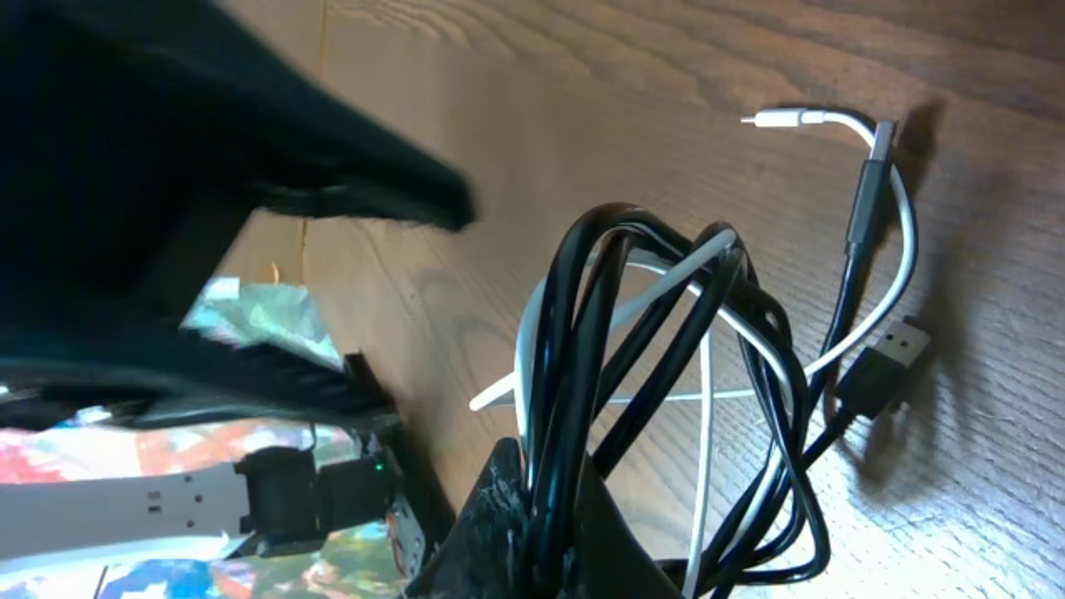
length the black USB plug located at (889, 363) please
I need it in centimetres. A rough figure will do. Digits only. 4
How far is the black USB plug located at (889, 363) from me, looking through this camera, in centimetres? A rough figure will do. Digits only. 18
